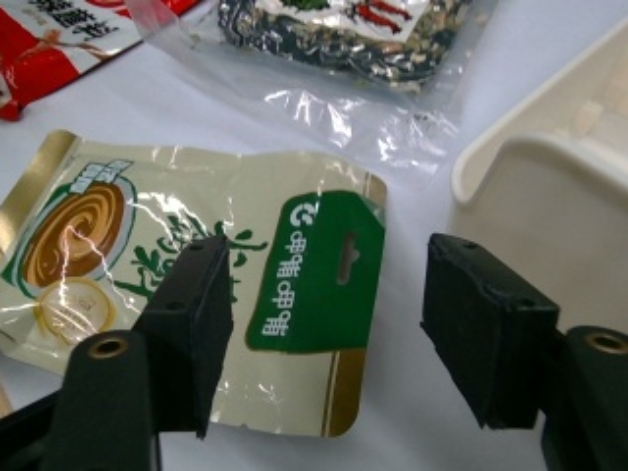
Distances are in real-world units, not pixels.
**Distance, pixel (x=318, y=169) to pixel (x=562, y=152)?**
12.4 cm

**Pixel (x=36, y=197) from pixel (x=22, y=295), distance?**
6.0 cm

**Which of pixel (x=562, y=152) and pixel (x=38, y=30) is the camera farther from?**
pixel (x=38, y=30)

